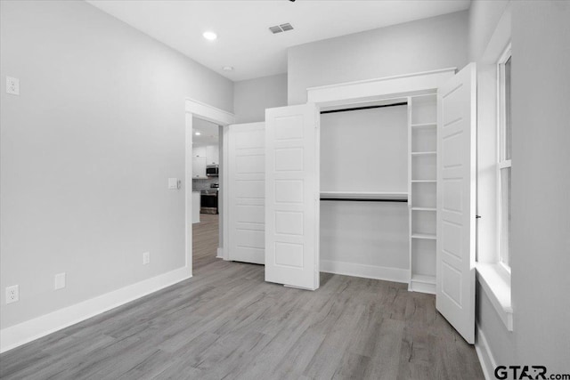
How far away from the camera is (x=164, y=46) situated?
3666 millimetres

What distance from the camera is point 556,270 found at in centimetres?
97

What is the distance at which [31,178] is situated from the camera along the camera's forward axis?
7.84ft

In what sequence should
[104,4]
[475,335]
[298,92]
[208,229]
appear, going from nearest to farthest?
[475,335], [104,4], [298,92], [208,229]

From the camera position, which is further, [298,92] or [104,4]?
[298,92]

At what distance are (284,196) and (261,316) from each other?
4.60 feet

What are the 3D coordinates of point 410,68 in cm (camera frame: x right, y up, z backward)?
(137, 134, -326)

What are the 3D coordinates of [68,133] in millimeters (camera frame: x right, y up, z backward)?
(-1932, 500, -2652)

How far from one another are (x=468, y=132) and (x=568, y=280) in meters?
1.70

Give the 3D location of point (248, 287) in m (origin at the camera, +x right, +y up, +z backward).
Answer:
(-0.44, -1.18, -3.58)

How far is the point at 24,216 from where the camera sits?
2.35 m

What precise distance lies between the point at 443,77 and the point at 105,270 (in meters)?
3.98

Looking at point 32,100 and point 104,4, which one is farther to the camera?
point 104,4

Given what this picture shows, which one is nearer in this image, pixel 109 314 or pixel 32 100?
pixel 32 100

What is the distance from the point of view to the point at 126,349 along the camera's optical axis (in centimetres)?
223

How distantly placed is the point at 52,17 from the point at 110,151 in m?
1.21

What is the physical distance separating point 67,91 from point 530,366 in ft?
11.9

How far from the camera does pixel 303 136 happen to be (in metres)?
3.50

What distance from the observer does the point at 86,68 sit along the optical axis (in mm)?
2803

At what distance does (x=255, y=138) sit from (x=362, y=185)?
182 cm

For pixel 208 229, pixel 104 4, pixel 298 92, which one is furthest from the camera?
pixel 208 229

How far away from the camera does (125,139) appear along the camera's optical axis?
3174 mm

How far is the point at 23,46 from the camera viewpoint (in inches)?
92.7
